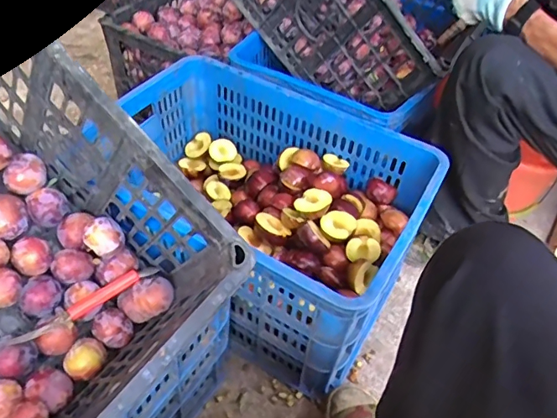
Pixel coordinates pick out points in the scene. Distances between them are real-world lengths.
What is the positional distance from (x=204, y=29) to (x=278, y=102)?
1.144 ft

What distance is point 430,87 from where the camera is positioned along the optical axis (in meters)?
0.87

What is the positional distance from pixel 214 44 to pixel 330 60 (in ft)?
0.89

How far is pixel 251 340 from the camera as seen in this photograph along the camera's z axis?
832mm

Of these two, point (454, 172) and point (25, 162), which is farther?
point (454, 172)

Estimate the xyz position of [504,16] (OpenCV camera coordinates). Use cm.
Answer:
(31.6, -26.9, 68.4)

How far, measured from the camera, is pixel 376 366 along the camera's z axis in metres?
0.87

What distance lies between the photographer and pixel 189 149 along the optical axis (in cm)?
102.4

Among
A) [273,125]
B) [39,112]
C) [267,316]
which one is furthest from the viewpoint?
[273,125]

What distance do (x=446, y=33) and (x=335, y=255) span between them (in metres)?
0.55

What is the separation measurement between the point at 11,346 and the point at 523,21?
2.536 feet

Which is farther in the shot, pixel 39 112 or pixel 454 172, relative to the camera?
pixel 454 172

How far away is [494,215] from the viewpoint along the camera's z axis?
0.90 meters

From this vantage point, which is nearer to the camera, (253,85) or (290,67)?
(253,85)

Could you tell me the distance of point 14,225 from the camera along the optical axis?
607 mm

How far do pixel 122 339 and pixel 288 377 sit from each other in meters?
0.32

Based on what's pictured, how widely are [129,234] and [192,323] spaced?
0.740ft

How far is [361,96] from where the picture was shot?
0.98m

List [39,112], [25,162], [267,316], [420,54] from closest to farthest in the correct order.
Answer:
[39,112] → [25,162] → [267,316] → [420,54]

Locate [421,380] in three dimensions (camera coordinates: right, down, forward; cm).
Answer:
(11.7, 14.1, 40.1)

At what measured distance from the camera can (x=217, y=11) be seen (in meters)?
1.18

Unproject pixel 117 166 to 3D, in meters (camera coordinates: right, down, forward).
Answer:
(-0.182, -0.048, 0.552)

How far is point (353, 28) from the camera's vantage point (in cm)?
86.5
